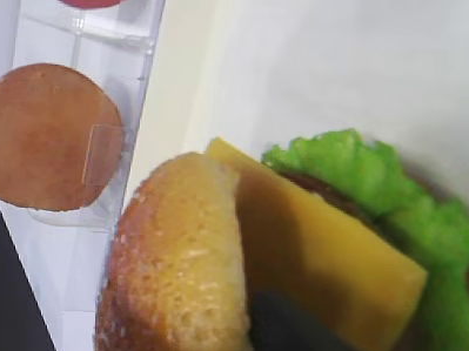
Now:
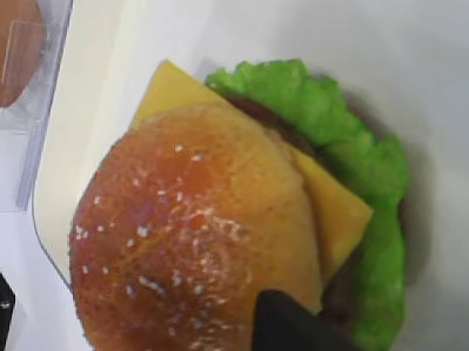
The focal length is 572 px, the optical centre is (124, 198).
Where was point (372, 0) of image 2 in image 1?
[428, 67]
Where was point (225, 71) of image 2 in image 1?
[279, 148]
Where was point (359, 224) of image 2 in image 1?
[412, 288]
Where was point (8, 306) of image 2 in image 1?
out of view
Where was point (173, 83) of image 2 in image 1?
[223, 160]
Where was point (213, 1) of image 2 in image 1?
[273, 88]
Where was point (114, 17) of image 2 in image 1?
[183, 113]
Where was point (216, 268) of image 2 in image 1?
moved
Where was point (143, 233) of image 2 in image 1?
moved
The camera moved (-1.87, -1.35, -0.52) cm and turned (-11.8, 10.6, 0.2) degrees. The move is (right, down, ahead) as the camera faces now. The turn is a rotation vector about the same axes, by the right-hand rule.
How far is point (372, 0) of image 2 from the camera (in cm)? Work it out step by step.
In image 1: (428, 67)
Lens distortion: small
Corrected for the turn = (428, 67) rotated by (11.8, -10.6, -0.2) degrees = (318, -50)
Disparity in x = 318 - 372 = -54 px
Pixels from centre = 318 - 124 = 194 px
Depth = (focal length * move right - pixels from centre * move ahead) / disparity = (572 * (-1.87) - 194 * (-0.52)) / (-54) = (-1069.64 - (-100.88)) / (-54) = -968.76 / (-54) = 17.9 cm
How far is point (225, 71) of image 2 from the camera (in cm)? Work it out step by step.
In image 1: (279, 148)
Lens distortion: small
Corrected for the turn = (279, 148) rotated by (11.8, -10.6, -0.2) degrees = (173, 28)
Disparity in x = 173 - 225 = -52 px
Pixels from centre = 173 - 124 = 49 px
Depth = (focal length * move right - pixels from centre * move ahead) / disparity = (572 * (-1.87) - 49 * (-0.52)) / (-52) = (-1069.64 - (-25.48)) / (-52) = -1044.16 / (-52) = 20.1 cm
